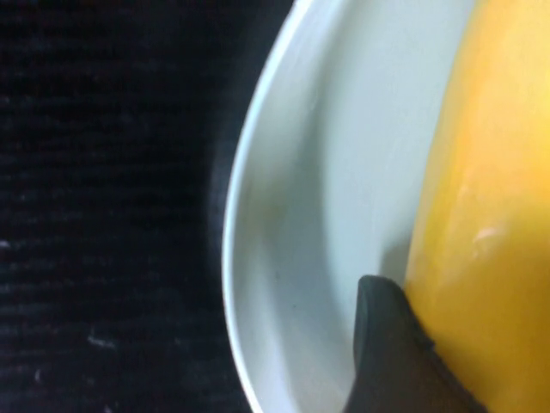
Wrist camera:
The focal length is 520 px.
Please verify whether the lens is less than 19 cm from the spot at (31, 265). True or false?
True
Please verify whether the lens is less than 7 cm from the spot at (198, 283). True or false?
False
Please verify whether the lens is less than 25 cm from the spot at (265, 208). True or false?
True
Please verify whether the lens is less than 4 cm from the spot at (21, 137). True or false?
False
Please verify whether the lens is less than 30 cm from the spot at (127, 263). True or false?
True
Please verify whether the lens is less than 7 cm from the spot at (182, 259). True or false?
False
